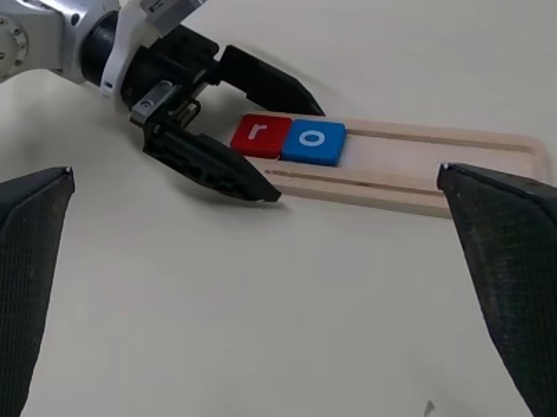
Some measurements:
Query: Measure how far the blue block at (315, 143) and the wooden tray at (392, 161) are from each other. Answer in millimeters. Leave out the unit.
Result: 42
Query: What gripper opening do I need for the red block at (259, 136) (millimeters)? Leave out the unit.
Result: 29
Query: How broad is the blue block at (315, 143) (millimeters)? Leave out the unit.
Result: 31
Query: Tell me how far into the scene the red block at (259, 136) sits, measured from the camera. Answer in millimeters. Leave out the unit.
Result: 318
Query: Say the depth of the wooden tray. Answer in millimeters. Leave out the unit.
Result: 292
